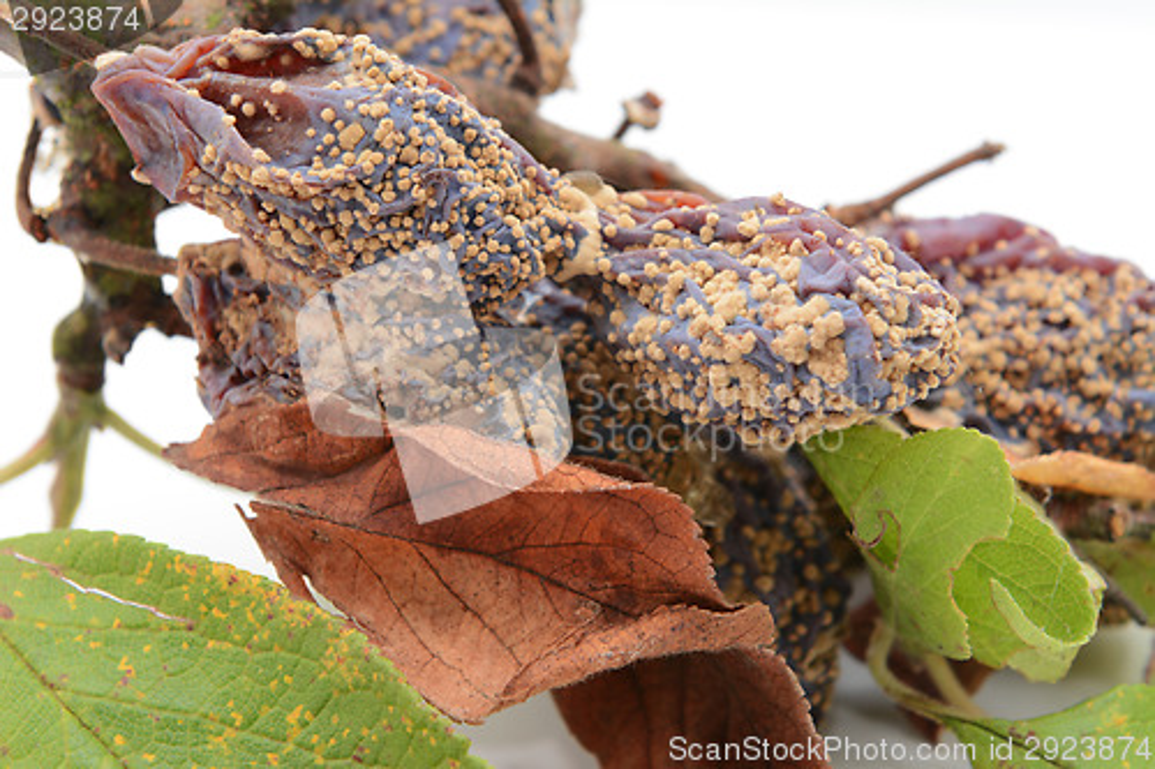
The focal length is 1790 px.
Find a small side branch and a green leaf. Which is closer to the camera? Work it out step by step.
Small side branch: pixel (915, 183), depth ≈ 17.2 cm
Green leaf: pixel (962, 550), depth ≈ 12.9 cm
Depths: 12.9 < 17.2
Answer: green leaf
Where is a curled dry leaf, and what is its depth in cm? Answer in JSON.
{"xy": [493, 569], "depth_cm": 12.5}
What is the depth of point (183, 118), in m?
0.117
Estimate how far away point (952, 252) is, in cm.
15.7
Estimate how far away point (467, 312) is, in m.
0.125
